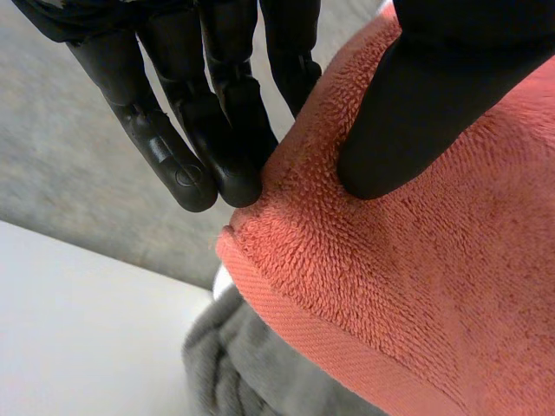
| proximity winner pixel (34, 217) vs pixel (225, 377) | pixel (225, 377) |
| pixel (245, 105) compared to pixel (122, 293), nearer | pixel (245, 105) |
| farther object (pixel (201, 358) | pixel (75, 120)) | pixel (75, 120) |
